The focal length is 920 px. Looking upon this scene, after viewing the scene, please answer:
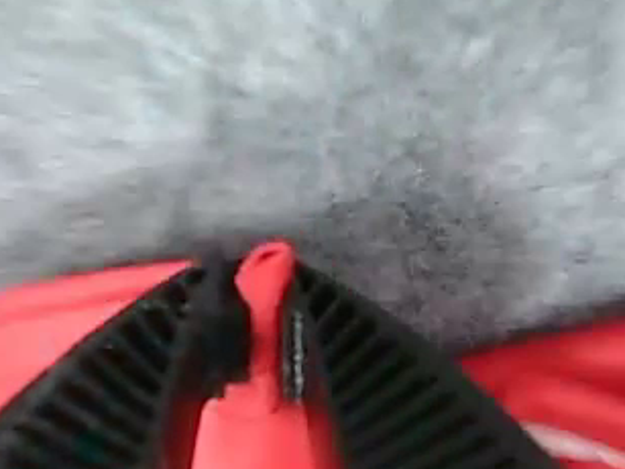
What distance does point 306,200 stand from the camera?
0.535 feet

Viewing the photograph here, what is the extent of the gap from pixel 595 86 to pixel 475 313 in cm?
5.2

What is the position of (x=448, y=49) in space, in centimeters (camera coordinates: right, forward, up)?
(2.2, 14.4, 2.9)

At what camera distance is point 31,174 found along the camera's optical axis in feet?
0.527

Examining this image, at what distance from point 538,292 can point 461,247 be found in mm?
19

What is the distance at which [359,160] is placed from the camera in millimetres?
157

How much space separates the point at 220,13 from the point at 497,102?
0.155 feet

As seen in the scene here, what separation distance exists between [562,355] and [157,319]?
77mm

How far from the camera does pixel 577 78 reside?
0.147 metres

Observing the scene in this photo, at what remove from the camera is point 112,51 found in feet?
0.476

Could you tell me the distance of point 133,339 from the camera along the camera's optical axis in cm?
11.9

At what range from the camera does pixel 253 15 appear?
5.56 inches

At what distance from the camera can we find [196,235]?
169mm

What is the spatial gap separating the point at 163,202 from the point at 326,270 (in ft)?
0.106

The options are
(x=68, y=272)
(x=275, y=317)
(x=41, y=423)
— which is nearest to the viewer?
(x=41, y=423)

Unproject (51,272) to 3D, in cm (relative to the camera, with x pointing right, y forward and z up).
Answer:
(-4.9, 17.5, -0.7)

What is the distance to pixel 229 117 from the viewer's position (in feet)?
0.502

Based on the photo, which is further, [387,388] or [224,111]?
[224,111]

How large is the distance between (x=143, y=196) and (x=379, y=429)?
7.7cm

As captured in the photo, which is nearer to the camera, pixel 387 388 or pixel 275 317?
pixel 387 388

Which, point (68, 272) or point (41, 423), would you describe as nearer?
point (41, 423)

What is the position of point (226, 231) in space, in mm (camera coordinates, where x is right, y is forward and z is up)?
(-15, 168, 1)

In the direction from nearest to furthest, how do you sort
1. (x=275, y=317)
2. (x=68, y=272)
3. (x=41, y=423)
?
(x=41, y=423) → (x=275, y=317) → (x=68, y=272)
